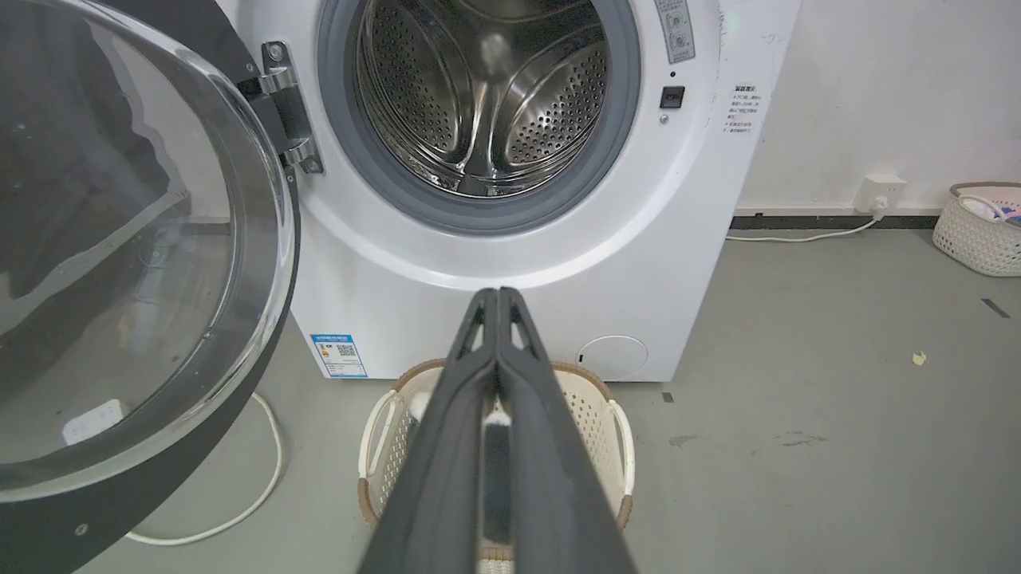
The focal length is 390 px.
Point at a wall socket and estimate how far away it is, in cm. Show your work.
Location: (881, 192)
Edges: (869, 214), (889, 175)
Span in pixels = √((889 − 869)² + (214 − 175)²) = 44 px
Actual span ≈ 10.3 cm
Depth = focal length × actual span / span in pixels = 390 × 10.3 / 44 = 91.3 cm
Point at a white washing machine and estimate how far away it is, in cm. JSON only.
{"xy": [537, 126], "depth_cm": 69.9}
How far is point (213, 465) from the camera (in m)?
0.60
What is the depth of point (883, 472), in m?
0.55
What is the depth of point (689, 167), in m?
0.43
